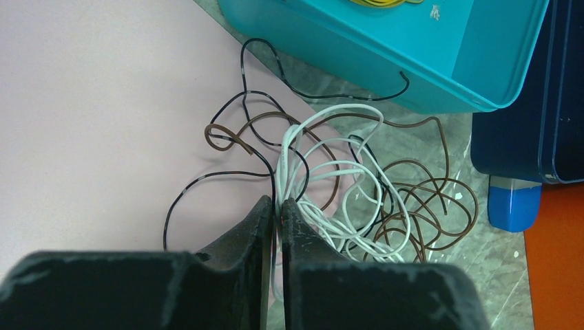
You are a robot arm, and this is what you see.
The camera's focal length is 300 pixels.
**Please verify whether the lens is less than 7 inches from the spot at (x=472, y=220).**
No

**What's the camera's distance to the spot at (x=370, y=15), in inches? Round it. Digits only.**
8

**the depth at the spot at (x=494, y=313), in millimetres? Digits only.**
297

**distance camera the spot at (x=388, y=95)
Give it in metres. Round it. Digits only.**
0.21

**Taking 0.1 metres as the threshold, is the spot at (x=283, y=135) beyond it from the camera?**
Yes

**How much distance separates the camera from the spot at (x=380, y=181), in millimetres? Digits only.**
220

